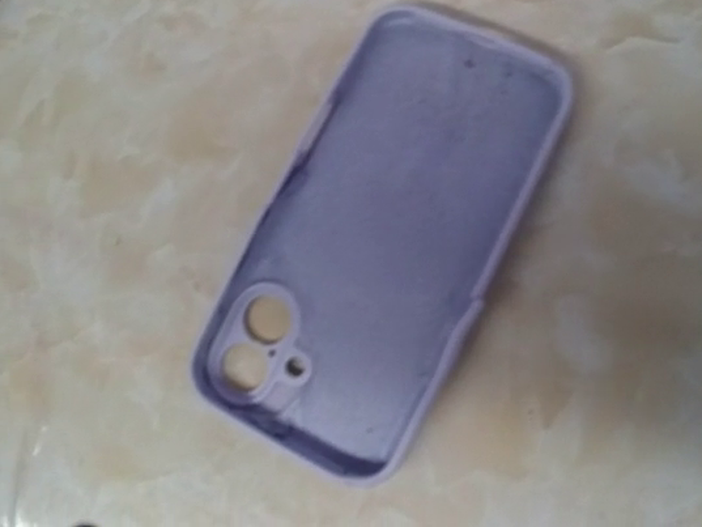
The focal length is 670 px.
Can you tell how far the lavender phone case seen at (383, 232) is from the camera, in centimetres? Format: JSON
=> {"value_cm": 21.9}
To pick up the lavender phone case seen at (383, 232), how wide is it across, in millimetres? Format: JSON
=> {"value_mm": 78}
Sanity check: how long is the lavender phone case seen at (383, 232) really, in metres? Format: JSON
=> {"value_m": 0.158}
